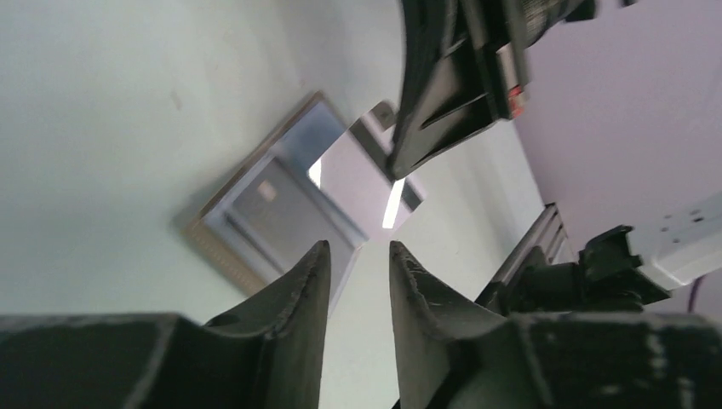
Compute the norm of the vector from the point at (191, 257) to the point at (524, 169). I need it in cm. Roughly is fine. 62
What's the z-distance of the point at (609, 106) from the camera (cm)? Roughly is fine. 65
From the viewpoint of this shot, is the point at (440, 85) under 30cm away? Yes.
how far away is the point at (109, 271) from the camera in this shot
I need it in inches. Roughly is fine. 6
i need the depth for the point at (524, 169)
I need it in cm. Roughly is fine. 66
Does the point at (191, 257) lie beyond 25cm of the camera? No.
